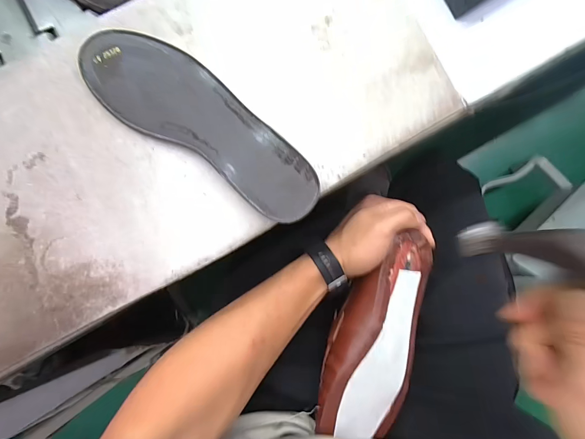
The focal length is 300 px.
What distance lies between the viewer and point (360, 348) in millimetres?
309

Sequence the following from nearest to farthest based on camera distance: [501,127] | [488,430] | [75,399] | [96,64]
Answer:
1. [96,64]
2. [488,430]
3. [75,399]
4. [501,127]

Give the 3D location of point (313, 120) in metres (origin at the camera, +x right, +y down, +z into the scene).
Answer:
(0.019, -0.089, 0.276)

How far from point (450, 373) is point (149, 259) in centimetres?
36.3

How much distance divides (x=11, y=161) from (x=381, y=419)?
1.378 ft

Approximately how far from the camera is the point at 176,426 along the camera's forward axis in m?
0.24

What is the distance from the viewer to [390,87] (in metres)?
0.28

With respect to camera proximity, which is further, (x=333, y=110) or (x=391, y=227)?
(x=391, y=227)

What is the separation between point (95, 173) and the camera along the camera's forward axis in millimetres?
267

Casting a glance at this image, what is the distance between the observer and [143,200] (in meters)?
0.27

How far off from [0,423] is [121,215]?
13.59 inches

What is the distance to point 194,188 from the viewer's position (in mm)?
272

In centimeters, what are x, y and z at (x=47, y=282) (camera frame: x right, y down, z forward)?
(-20.3, 5.2, 25.2)

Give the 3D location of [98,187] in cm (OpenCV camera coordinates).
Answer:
(-16.9, -2.8, 26.5)

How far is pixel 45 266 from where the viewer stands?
254mm

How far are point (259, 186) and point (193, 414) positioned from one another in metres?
0.19

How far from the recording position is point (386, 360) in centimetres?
30.7

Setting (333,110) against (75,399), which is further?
(75,399)

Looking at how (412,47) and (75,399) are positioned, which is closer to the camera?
(412,47)

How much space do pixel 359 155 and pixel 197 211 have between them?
153 millimetres

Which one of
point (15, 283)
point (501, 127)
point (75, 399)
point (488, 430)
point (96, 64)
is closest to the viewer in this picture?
point (15, 283)

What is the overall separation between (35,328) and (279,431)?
0.24 m

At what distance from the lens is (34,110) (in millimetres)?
273
